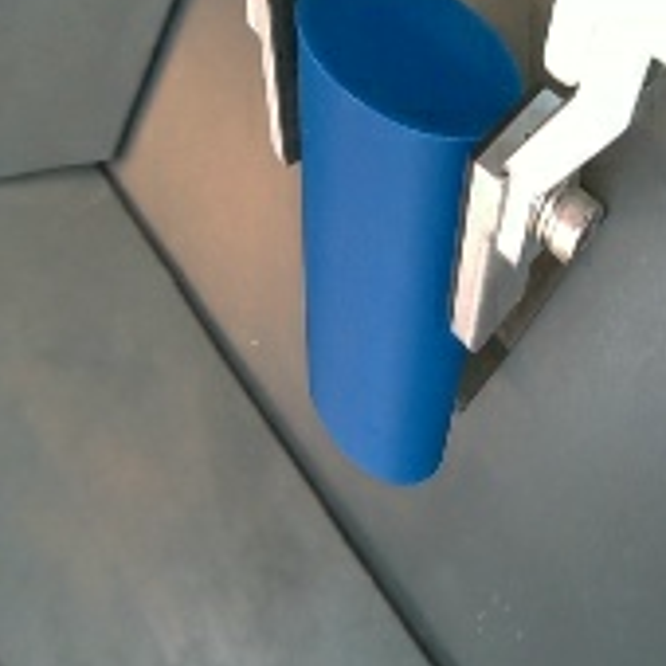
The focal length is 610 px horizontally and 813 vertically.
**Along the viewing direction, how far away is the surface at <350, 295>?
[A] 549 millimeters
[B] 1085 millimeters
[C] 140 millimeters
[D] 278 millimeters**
[C]

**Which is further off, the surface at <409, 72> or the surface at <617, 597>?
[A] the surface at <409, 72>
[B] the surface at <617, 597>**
[B]

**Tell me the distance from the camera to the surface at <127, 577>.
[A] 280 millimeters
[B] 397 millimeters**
[B]

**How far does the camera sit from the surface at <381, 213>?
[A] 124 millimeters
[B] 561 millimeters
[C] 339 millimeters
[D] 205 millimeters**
[A]

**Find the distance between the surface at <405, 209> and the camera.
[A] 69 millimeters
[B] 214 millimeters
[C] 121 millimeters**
[C]

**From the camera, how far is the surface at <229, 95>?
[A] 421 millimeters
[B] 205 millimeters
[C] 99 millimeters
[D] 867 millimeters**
[A]

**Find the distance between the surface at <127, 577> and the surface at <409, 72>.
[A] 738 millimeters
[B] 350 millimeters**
[B]

